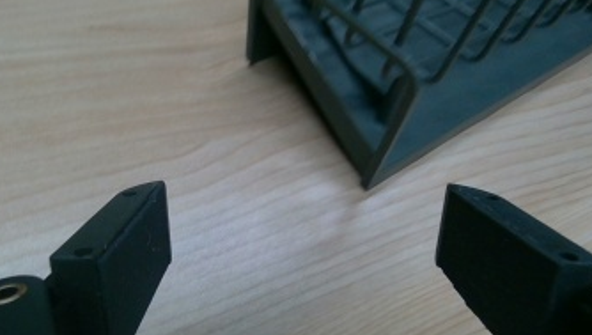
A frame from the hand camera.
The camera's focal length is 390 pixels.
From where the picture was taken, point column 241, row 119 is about 186 mm away.
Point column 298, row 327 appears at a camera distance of 135 mm.
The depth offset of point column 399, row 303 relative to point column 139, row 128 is -22 mm.
